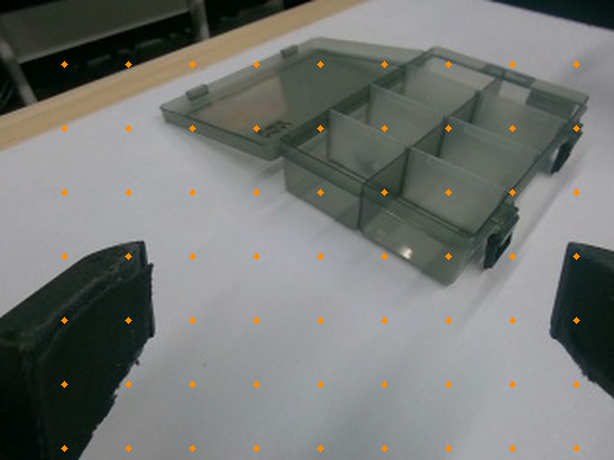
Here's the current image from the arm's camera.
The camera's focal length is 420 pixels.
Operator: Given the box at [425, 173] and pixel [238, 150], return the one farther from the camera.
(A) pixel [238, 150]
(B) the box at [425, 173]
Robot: A
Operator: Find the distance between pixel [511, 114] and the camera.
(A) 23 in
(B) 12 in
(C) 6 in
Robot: B
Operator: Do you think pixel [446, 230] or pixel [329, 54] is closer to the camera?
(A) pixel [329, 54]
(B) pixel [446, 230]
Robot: B
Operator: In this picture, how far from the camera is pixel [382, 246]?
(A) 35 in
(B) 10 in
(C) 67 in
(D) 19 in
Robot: B
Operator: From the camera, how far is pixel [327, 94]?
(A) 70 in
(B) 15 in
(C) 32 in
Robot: B
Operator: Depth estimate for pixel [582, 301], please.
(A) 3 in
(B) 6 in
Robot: A
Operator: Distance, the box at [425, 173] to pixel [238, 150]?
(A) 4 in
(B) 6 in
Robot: B
